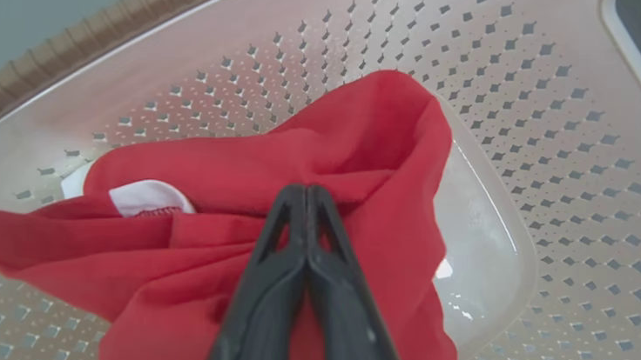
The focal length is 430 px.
(1) Distance of the point at [10, 202] relative to the point at [168, 85]? (Unit: centimetres) Return JSON.
Solution: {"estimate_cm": 8.8}
(2) The basket near [526, 70] is how far from the camera? (Unit: centimetres) Return JSON.
Solution: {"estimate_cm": 20.8}
(3) Looking at this photo, what's the depth of the point at [16, 45]? (Unit: centimetres) Return JSON.
Solution: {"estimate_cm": 27.2}
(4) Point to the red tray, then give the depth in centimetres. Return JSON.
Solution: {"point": null, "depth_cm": null}
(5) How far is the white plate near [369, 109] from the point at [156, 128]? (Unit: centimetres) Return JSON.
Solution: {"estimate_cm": null}
